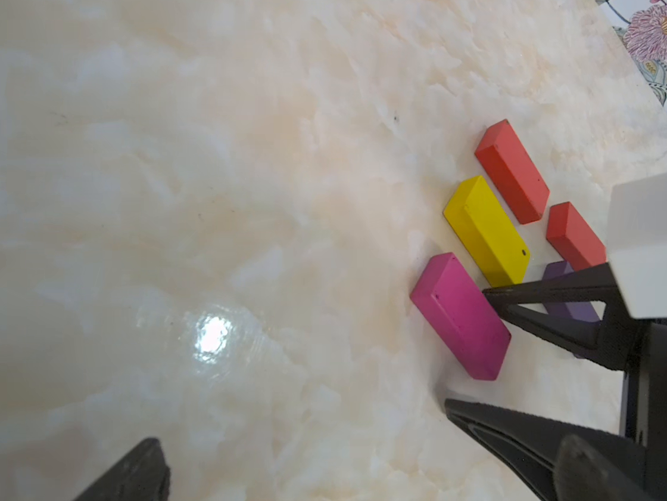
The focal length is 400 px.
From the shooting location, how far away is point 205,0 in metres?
0.160

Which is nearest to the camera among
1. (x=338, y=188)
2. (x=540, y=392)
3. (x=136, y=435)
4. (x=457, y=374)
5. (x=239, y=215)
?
(x=136, y=435)

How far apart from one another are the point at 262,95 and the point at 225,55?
0.019 meters

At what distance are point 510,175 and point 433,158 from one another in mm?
59

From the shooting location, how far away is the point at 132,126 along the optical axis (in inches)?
5.45

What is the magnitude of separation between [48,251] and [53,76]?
0.167ft

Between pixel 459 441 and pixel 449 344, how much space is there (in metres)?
0.045

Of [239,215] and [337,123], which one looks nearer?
[239,215]

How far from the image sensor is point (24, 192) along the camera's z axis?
0.394 ft

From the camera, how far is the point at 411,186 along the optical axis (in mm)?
210

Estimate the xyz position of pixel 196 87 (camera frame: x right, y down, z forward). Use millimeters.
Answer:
(-51, -57, 153)

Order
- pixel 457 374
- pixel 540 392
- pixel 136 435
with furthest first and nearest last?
pixel 540 392 > pixel 457 374 > pixel 136 435

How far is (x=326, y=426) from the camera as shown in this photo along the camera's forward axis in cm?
16.1

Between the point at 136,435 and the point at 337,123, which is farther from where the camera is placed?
the point at 337,123

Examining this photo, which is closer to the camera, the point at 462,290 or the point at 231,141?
the point at 231,141

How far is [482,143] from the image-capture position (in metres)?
0.248

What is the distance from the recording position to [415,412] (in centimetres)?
18.7

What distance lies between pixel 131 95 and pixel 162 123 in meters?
0.012

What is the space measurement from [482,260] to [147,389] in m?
0.175

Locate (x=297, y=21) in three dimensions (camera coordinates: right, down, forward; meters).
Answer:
(-0.016, -0.100, 0.184)

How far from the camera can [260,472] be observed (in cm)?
14.4

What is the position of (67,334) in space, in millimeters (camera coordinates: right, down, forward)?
(-75, 22, 121)

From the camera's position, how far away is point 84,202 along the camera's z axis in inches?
5.03
